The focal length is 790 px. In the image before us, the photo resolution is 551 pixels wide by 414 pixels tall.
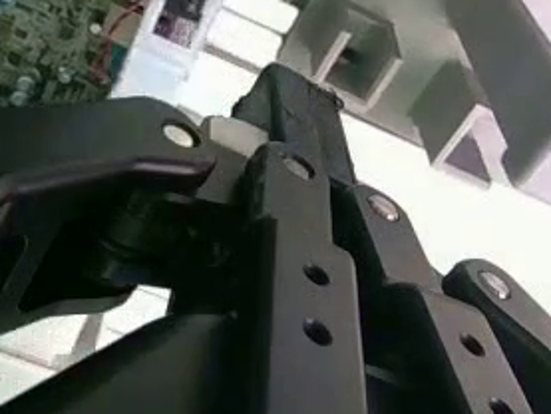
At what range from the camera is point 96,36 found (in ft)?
1.160

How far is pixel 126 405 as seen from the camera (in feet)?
0.241

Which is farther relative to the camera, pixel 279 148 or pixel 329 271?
pixel 279 148

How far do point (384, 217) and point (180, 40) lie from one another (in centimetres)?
9.2

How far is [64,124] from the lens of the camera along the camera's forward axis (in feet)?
0.330

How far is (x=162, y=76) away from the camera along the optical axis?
0.201 meters

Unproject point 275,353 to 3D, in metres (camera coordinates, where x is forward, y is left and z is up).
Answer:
(0.077, 0.000, -0.014)

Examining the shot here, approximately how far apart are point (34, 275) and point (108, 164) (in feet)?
0.063

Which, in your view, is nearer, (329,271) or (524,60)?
(329,271)

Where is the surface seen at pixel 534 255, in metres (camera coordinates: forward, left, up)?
(0.453, -0.145, -0.027)

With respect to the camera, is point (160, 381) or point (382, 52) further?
point (382, 52)

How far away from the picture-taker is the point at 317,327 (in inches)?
3.40

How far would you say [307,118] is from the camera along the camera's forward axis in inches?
5.74

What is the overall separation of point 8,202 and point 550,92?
8.39 inches

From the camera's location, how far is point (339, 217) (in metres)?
0.126

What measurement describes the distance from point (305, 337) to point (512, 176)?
0.185 meters

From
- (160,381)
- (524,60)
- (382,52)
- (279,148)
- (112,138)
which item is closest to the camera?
(160,381)

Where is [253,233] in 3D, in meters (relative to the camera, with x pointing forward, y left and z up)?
(0.101, 0.003, -0.003)

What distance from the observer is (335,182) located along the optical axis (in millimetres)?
130

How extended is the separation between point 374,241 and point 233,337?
3.3 centimetres

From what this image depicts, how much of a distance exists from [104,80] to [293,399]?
317 millimetres

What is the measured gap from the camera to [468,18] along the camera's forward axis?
1.150 feet

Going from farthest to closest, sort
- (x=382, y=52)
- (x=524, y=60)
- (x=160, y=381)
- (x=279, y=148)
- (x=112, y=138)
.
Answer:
(x=382, y=52), (x=524, y=60), (x=279, y=148), (x=112, y=138), (x=160, y=381)
